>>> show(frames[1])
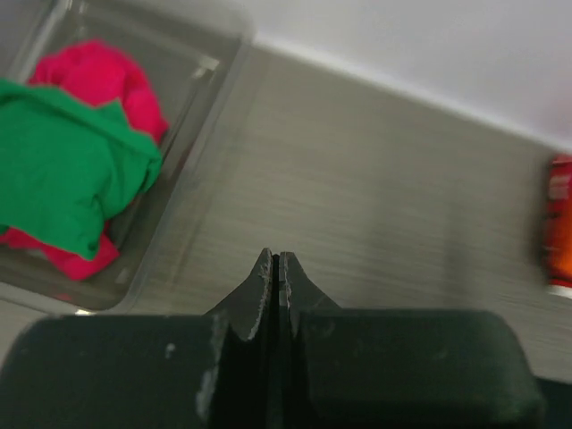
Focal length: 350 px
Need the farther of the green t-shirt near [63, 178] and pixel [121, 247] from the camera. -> pixel [121, 247]
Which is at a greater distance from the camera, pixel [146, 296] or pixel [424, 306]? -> pixel [424, 306]
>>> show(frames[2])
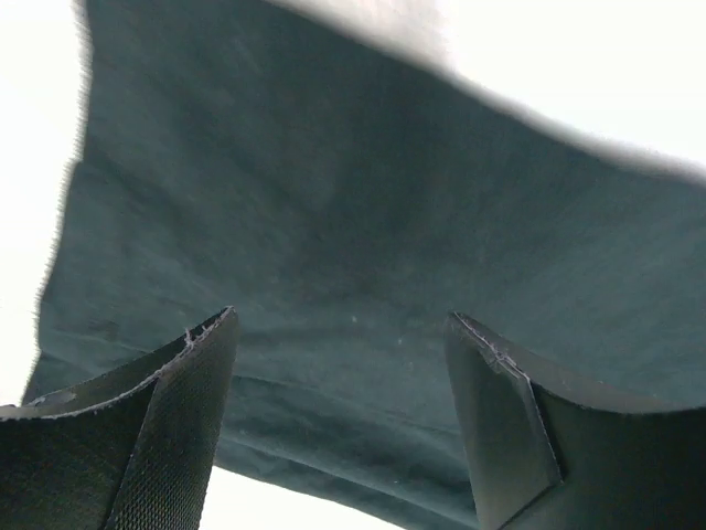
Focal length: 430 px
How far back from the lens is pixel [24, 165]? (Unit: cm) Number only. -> 16.8
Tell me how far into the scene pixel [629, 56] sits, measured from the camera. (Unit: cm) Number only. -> 13.6
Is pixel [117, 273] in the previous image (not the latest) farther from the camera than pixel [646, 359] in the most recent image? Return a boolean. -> true
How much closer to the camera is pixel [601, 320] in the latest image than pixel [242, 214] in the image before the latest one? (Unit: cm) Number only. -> 32.8
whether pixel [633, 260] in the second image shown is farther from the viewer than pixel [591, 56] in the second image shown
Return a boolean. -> true
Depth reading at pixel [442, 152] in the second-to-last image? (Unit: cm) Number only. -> 61.7
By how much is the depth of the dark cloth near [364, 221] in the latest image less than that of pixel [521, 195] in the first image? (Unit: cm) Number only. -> 46.6
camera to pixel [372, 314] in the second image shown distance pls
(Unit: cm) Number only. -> 18.5
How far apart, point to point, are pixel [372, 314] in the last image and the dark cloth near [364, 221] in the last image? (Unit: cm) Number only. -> 4.2
